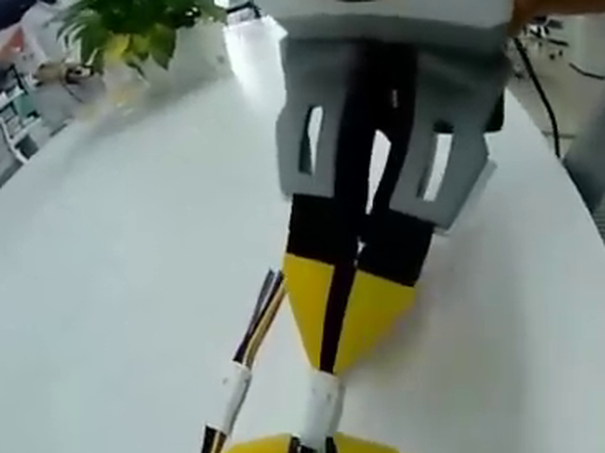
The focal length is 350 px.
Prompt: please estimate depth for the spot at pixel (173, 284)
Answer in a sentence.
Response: The camera is 217 mm from the spot at pixel (173, 284).

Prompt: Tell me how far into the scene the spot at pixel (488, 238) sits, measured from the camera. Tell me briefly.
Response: Around 183 mm.

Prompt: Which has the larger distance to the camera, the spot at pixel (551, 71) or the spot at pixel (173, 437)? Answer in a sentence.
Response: The spot at pixel (551, 71), it's more distant.

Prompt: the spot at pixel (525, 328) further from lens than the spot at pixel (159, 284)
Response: No.

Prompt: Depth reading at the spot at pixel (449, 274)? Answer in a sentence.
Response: Its depth is about 171 mm.

